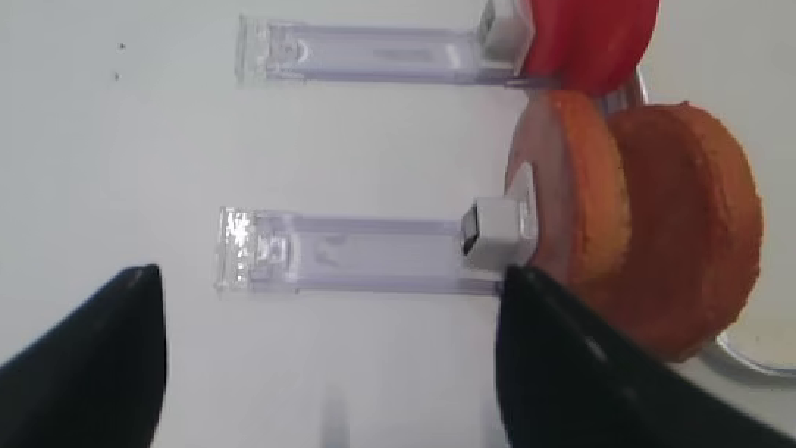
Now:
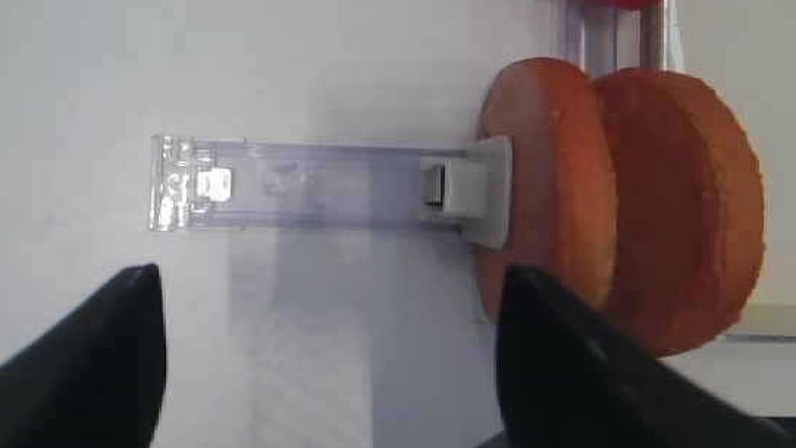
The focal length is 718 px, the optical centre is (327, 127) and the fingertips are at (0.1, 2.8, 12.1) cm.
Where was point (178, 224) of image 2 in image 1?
[239, 285]
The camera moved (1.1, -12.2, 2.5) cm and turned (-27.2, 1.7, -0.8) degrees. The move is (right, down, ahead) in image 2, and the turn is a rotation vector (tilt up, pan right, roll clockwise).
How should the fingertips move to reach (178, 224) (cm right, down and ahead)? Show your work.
In image 1: (239, 285)
Lens distortion: small
With the camera's turn undone = (239, 285) rotated by (27.2, -1.7, 0.8) degrees = (216, -64)
Parallax in y = -64 - 224 = -288 px
Pixels from centre = -64 - 127 = -191 px
Depth = (focal length * move down - pixels from centre * move ahead) / parallax = (718 * (-12.2) - (-191) * 2.5) / (-288) = (-8759.6 - (-477.5)) / (-288) = -8282.1 / (-288) = 28.8 cm
Right of the camera = (x - centre x) * depth / focal length = (178 - 327) * 28.8 / 718 = -6.0 cm
Down from the camera = (y - centre y) * depth / focal length = (224 - 127) * 28.8 / 718 = 3.9 cm
Offset = (right, down, depth) - fingertips = (-6.0, 3.9, 28.8) - (0.1, 2.8, 12.1) = (-6.1, 1.1, 16.7) cm
Between the fingers? no
